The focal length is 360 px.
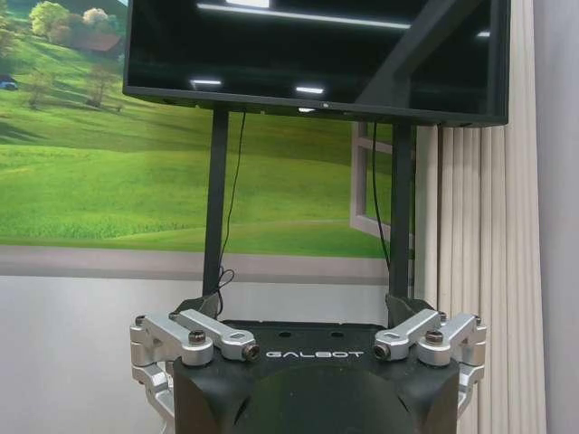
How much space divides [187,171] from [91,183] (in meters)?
0.271

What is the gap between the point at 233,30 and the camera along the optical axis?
0.835 m

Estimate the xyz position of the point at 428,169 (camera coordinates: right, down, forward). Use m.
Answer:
(0.409, -0.144, 1.009)

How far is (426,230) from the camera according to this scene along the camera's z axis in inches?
39.17

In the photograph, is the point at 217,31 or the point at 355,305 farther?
the point at 355,305

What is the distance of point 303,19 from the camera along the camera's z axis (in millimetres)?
855

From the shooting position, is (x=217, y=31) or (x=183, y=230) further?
(x=183, y=230)

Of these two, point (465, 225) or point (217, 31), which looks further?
point (465, 225)

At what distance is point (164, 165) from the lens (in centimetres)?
103.5

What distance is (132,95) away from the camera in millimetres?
813

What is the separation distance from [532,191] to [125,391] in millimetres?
1303

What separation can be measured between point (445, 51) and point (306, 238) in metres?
0.621

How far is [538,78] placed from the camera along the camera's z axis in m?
1.083

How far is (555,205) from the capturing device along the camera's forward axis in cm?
101.2

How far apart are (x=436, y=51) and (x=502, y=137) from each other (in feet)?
1.121

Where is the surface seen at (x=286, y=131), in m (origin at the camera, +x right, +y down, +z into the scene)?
(0.003, -0.271, 1.087)

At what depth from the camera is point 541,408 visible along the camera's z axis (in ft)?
3.265
